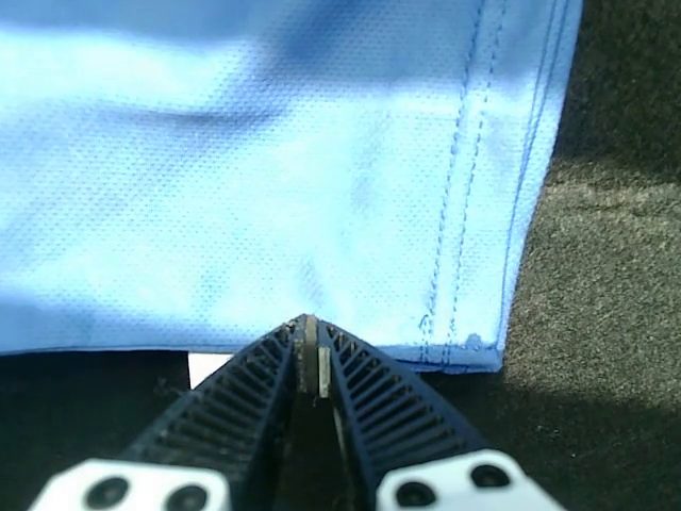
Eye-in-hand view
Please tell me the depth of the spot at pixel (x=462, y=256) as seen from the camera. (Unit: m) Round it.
0.14 meters

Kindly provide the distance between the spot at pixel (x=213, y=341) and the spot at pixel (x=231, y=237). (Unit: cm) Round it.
3 centimeters

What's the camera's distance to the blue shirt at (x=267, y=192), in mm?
141 millimeters

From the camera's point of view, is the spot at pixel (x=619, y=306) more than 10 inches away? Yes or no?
No

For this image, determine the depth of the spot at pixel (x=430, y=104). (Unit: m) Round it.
0.14 meters

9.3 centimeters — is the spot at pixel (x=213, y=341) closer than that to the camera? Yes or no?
No

